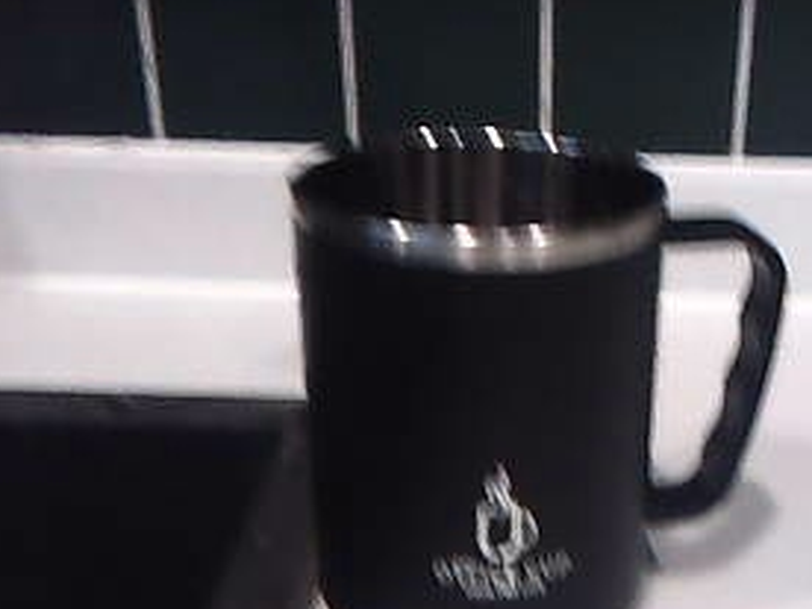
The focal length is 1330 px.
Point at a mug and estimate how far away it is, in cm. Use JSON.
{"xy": [478, 263], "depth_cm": 26.9}
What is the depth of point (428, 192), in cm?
33.7
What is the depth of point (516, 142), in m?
0.335
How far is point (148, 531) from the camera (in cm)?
44.5
